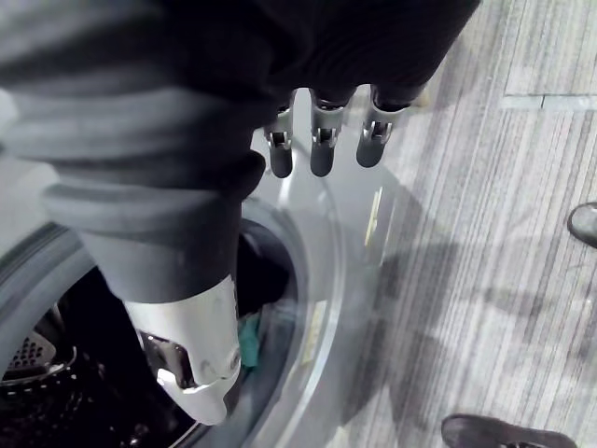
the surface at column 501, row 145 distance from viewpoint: 48 cm.
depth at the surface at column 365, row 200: 48 cm.
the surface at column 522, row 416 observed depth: 44 cm.
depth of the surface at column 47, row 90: 4 cm.
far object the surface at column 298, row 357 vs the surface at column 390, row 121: The surface at column 298, row 357.
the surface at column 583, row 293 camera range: 41 cm.
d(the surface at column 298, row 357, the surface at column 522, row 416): 38 cm.
